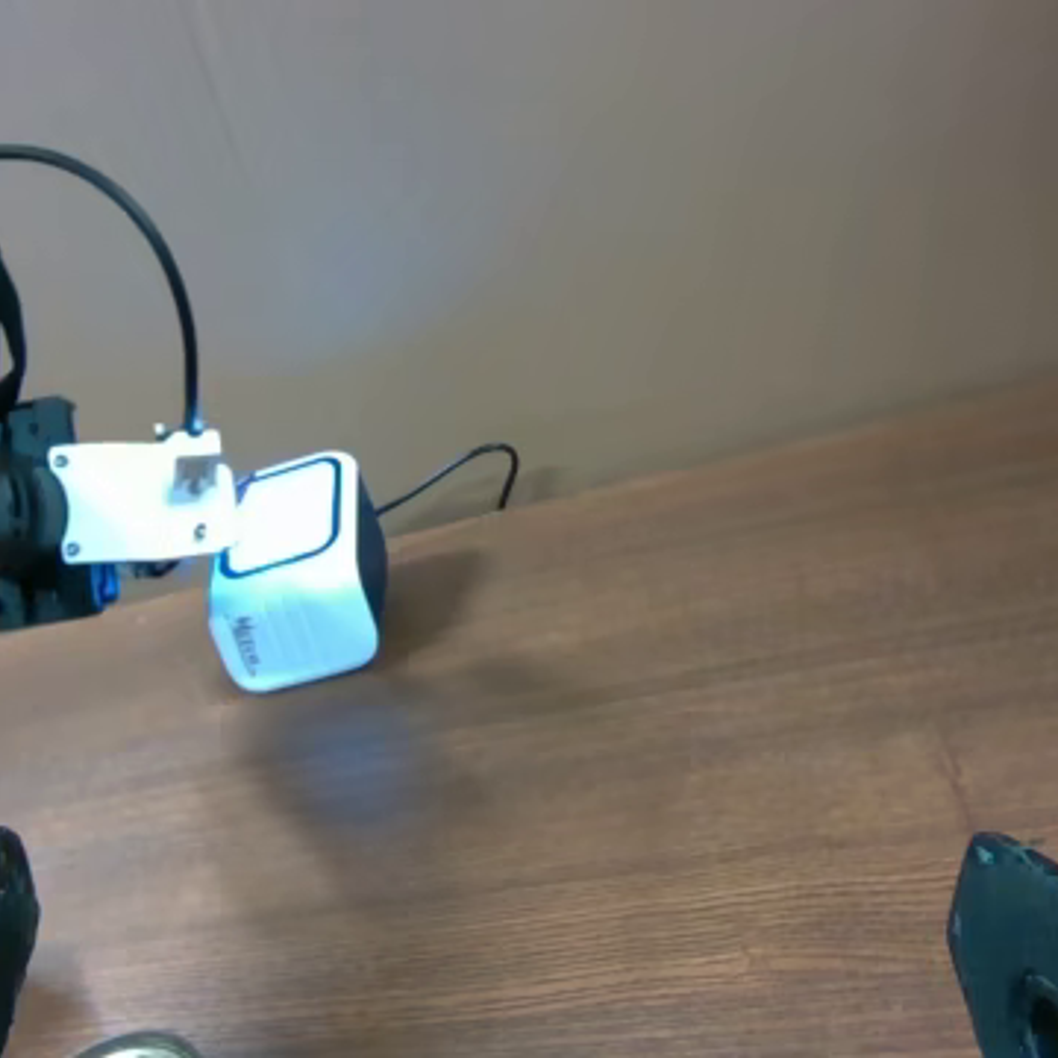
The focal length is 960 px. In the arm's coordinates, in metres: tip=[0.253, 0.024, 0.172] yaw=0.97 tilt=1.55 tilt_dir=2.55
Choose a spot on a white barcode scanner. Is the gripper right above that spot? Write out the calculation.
White barcode scanner: pixel (298, 583)
Where the gripper would land: below the picture
Error right in the picture ≈ -0.154 m
Error up in the picture ≈ 0.370 m
Picture right, in the arm's axes = (cos(yaw), sin(yaw)) = (cos(0.97), sin(0.97)) = (0.565, 0.825)
Picture up, in the arm's axes = (-sin(yaw), cos(yaw)) = (-0.825, 0.565)
Move = error right * picture right + error up * picture up = -0.154 * (0.565, 0.825) + 0.370 * (-0.825, 0.565) = (-0.392, 0.082) m
Target = tip + move = (0.253, 0.024) + (-0.392, 0.082) = (-0.139, 0.106) m
Distance to move = sqrt((-0.392)^2 + 0.082^2) = 0.400 m
Lined up (within 0.02 m)? 0.400 >= 0.02, so no
